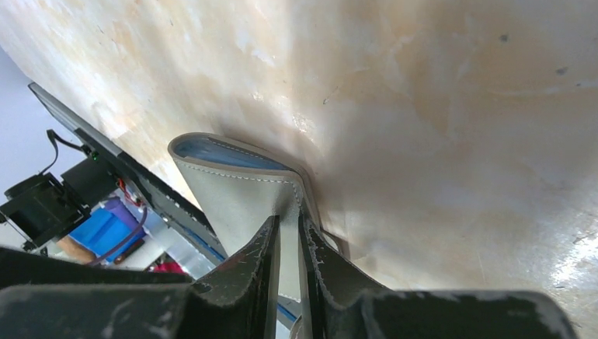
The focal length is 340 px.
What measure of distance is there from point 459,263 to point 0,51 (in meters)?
0.80

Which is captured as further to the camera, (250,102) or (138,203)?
(138,203)

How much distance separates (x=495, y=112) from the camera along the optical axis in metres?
0.07

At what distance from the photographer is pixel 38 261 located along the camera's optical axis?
13.5cm

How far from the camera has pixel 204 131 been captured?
182mm

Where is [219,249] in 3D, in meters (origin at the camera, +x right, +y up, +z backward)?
(-0.089, -0.089, -0.375)

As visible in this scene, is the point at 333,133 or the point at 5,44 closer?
the point at 333,133

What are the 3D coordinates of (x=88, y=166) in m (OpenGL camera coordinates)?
(-0.307, 0.005, -0.485)

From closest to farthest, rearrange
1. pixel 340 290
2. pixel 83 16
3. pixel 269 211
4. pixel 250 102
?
pixel 340 290
pixel 250 102
pixel 269 211
pixel 83 16

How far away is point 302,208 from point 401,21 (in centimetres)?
8.8

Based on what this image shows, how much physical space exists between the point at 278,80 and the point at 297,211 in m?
0.06

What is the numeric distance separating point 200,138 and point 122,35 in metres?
0.07

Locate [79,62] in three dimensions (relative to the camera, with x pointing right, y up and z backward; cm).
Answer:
(-17.8, 8.7, -27.1)

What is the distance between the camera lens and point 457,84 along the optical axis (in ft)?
0.23

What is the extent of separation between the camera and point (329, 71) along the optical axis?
0.09 metres

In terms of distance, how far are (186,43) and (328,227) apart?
9.9 centimetres

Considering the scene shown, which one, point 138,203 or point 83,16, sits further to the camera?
point 138,203

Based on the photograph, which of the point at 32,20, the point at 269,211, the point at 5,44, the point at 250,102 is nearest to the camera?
the point at 250,102

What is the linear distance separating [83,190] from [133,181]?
8.6 cm

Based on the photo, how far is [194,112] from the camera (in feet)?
0.57

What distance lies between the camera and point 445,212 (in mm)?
97

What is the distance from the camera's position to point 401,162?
0.10 m

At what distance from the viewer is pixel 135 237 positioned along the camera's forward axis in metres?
0.99
